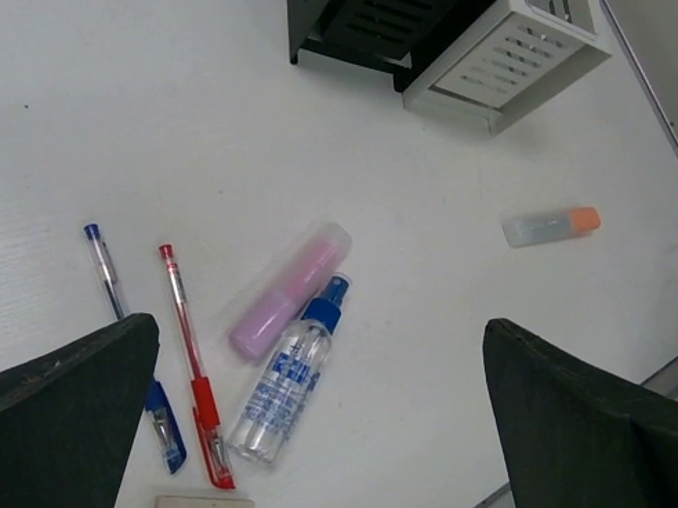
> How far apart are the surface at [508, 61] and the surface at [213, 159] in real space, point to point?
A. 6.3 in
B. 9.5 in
B
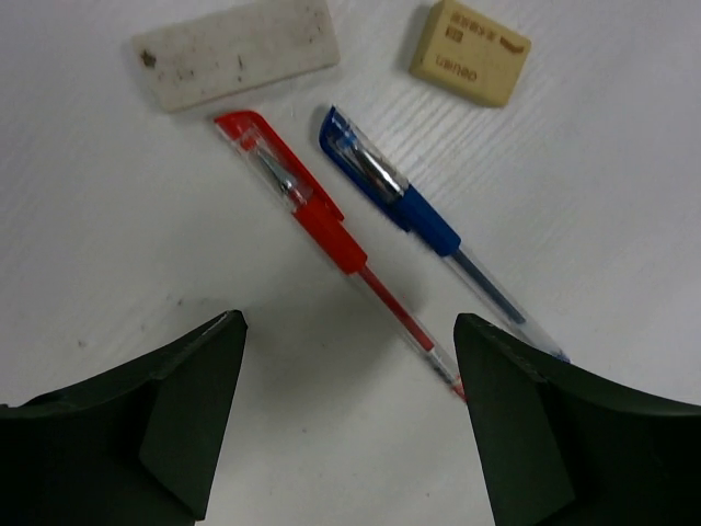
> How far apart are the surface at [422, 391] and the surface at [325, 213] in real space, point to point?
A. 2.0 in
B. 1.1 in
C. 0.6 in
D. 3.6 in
D
